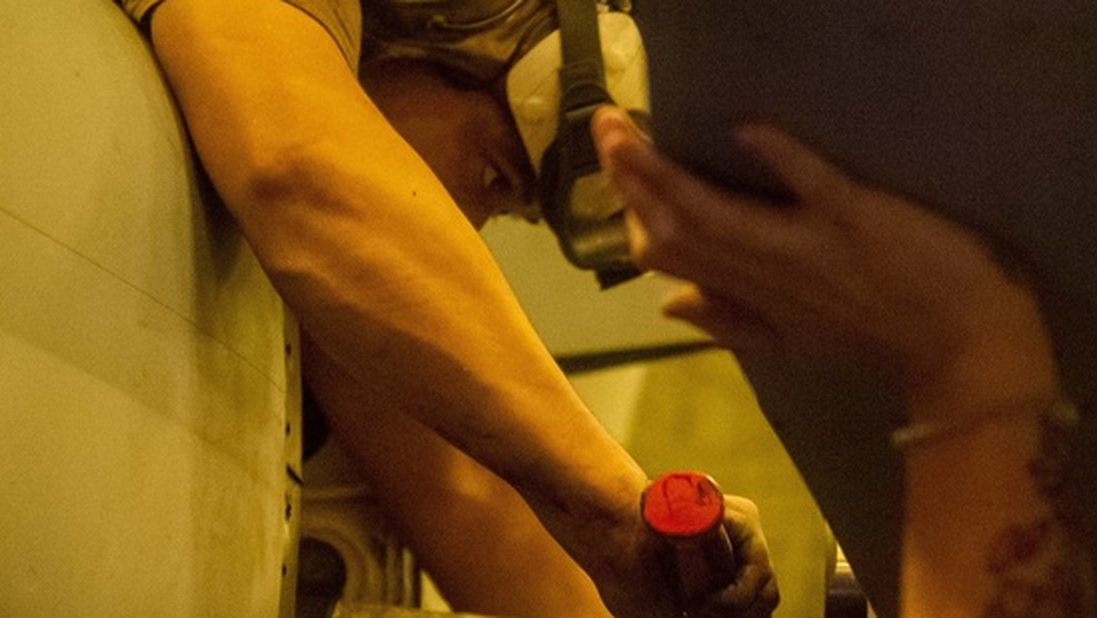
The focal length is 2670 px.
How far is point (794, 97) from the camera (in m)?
1.010
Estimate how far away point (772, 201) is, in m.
1.031
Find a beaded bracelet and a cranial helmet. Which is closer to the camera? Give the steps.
Beaded bracelet: at (1028, 407), depth ≈ 101.1 cm
Cranial helmet: at (520, 23), depth ≈ 154.3 cm
Compare the depths: 101.1 < 154.3
Answer: beaded bracelet
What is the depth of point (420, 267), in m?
1.286
